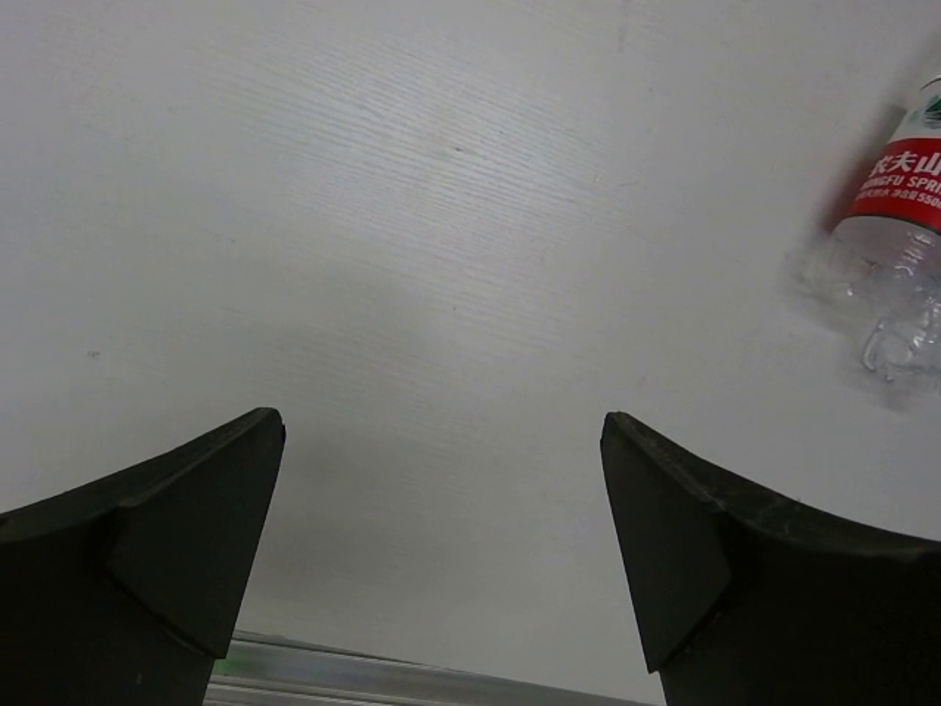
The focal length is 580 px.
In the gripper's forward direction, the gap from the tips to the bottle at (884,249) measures 16.6 cm.
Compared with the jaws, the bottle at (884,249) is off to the right.
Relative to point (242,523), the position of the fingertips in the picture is higher.
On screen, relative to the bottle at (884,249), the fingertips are lower.
